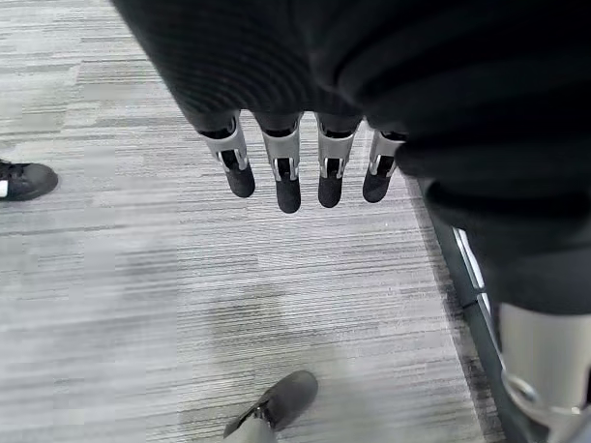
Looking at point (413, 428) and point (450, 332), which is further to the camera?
point (450, 332)

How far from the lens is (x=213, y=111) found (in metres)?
0.09

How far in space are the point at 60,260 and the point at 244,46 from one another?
0.68 m

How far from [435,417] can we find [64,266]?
2.404ft

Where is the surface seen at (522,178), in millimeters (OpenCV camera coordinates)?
(44, -8, 58)

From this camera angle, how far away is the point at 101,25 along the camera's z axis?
952 millimetres

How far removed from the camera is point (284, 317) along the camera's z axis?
1.865 feet

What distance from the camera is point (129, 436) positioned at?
0.47m

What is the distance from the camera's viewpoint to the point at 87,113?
2.509 ft

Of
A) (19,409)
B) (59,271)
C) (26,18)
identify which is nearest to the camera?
(19,409)

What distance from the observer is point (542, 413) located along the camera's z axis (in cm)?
6.5

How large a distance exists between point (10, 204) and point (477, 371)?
0.97 metres

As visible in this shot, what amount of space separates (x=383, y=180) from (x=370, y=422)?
1.637 feet

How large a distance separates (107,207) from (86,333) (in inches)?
9.88

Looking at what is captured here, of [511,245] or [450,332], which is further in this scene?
[450,332]

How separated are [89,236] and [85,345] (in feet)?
0.68

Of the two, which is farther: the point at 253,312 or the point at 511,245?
the point at 253,312

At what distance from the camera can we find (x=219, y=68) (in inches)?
3.00

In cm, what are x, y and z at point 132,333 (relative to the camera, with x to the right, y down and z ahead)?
(-28.5, 19.8, 53.6)

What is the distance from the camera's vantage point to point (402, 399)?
518mm

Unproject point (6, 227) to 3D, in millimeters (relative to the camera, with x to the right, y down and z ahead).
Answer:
(-560, 13, 609)

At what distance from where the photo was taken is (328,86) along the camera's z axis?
0.07 m

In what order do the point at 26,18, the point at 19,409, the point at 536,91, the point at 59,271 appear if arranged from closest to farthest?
the point at 536,91 < the point at 19,409 < the point at 59,271 < the point at 26,18
